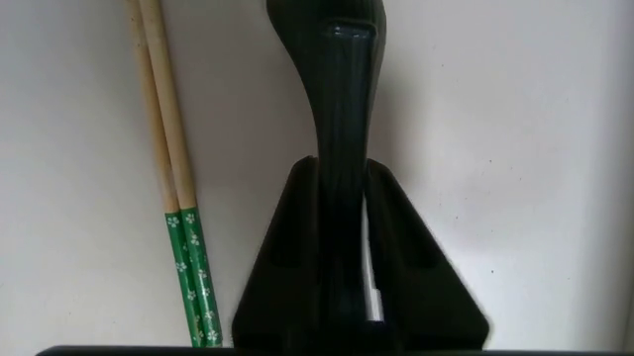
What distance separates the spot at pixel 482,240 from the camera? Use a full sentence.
The distance between the camera and the spot at pixel 482,240 comes out to 7 inches.
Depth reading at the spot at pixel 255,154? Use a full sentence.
The distance from the camera to the spot at pixel 255,154 is 6 inches.
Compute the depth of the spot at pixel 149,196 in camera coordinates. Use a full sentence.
Seen from the camera, the spot at pixel 149,196 lies at a depth of 6 inches.
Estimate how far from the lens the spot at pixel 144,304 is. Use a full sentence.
Seen from the camera, the spot at pixel 144,304 lies at a depth of 6 inches.
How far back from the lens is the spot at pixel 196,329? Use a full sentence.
The spot at pixel 196,329 appears at a camera distance of 6 inches.
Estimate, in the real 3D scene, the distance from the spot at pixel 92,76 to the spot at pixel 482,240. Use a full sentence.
The distance from the spot at pixel 92,76 to the spot at pixel 482,240 is 8 inches.
